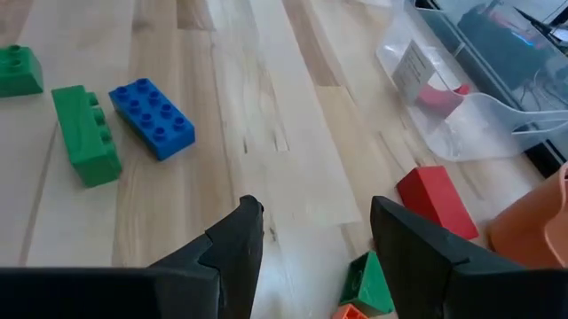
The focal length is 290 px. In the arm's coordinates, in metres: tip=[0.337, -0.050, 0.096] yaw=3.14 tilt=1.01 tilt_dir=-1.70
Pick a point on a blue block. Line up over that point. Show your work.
Blue block: at (145, 107)
Where the gripper would land: (272, 280)
Offset right in the image ≈ -0.107 m
Offset up in the image ≈ 0.112 m
Image right, in the arm's axes = (cos(yaw), sin(yaw)) = (cos(3.14), sin(3.14)) = (-1.000, 0.002)
Image up, in the arm's axes = (-sin(yaw), cos(yaw)) = (-0.002, -1.000)
Move = offset right × image right + offset up × image up = -0.107 × (-1.000, 0.002) + 0.112 × (-0.002, -1.000) = (0.107, -0.112) m
New position = tip + move = (0.337, -0.050) + (0.107, -0.112) = (0.444, -0.162) m
Length of the move = √(0.107² + (-0.112)²) = 0.155 m
Lined up to begin with (within 0.02 m)? 0.155 ≥ 0.02, so no
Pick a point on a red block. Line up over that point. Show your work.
Red block: at (430, 198)
Where the gripper would land: (272, 280)
Offset right in the image ≈ 0.114 m
Offset up in the image ≈ 0.057 m
Image right, in the arm's axes = (cos(yaw), sin(yaw)) = (cos(3.14), sin(3.14)) = (-1.000, 0.002)
Image up, in the arm's axes = (-sin(yaw), cos(yaw)) = (-0.002, -1.000)
Move = offset right × image right + offset up × image up = 0.114 × (-1.000, 0.002) + 0.057 × (-0.002, -1.000) = (-0.114, -0.057) m
New position = tip + move = (0.337, -0.050) + (-0.114, -0.057) = (0.223, -0.107) m
Length of the move = √((-0.114)² + (-0.057)²) = 0.127 m
Lined up to begin with (within 0.02 m)? 0.127 ≥ 0.02, so no
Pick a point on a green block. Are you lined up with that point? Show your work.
Green block: at (91, 149)
Where the gripper would land: (272, 280)
Offset right in the image ≈ -0.123 m
Offset up in the image ≈ 0.062 m
Image right, in the arm's axes = (cos(yaw), sin(yaw)) = (cos(3.14), sin(3.14)) = (-1.000, 0.002)
Image up, in the arm's axes = (-sin(yaw), cos(yaw)) = (-0.002, -1.000)
Move = offset right × image right + offset up × image up = -0.123 × (-1.000, 0.002) + 0.062 × (-0.002, -1.000) = (0.123, -0.062) m
New position = tip + move = (0.337, -0.050) + (0.123, -0.062) = (0.460, -0.112) m
Length of the move = √(0.123² + (-0.062)²) = 0.138 m
Lined up (within 0.02 m)? 0.138 ≥ 0.02, so no
